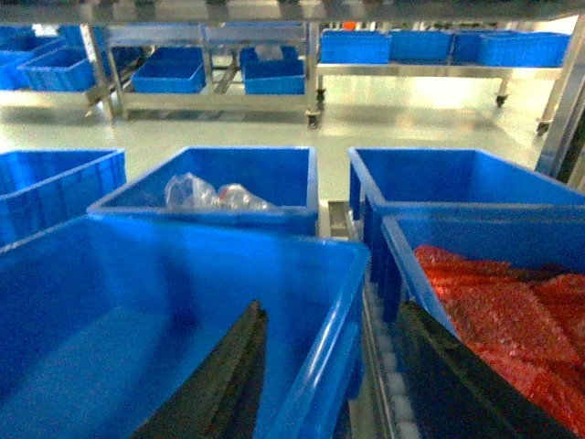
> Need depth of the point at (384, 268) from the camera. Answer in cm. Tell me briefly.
The camera depth at the point at (384, 268) is 57.0 cm.
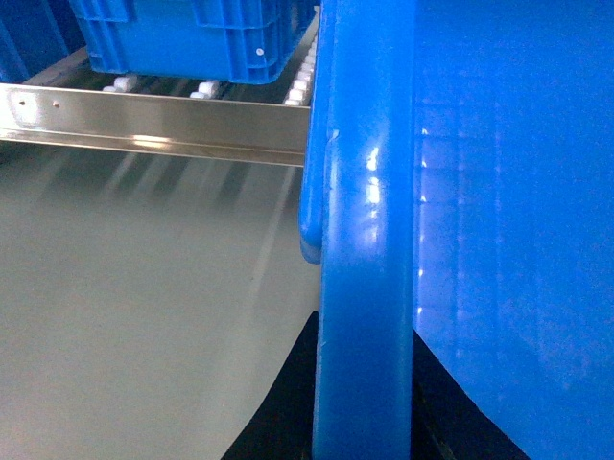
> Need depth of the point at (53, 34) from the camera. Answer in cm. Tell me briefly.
The camera depth at the point at (53, 34) is 67.2 cm.
